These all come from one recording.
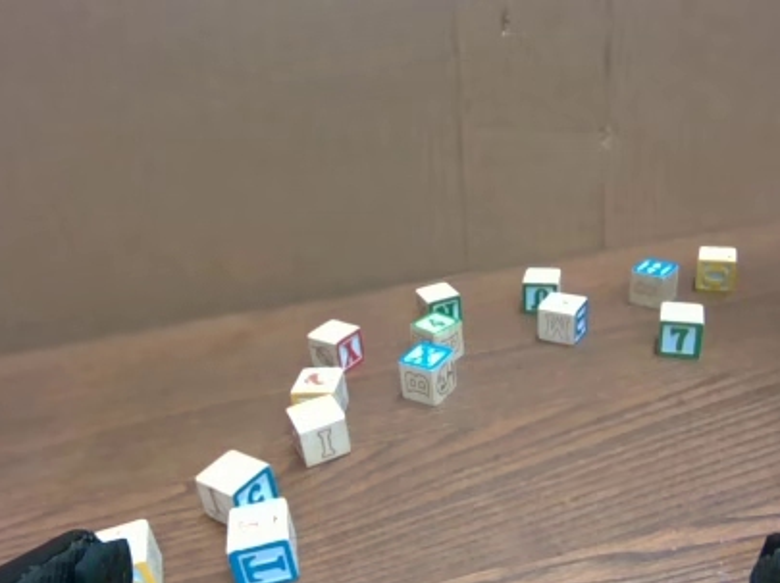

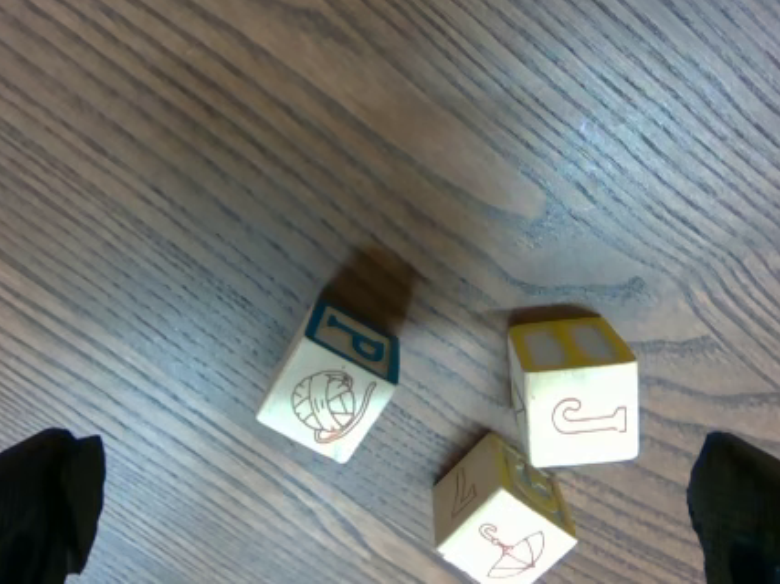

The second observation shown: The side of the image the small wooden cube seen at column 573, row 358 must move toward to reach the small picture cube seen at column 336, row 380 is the left.
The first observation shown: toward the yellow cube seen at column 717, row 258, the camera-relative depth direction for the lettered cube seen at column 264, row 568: farther
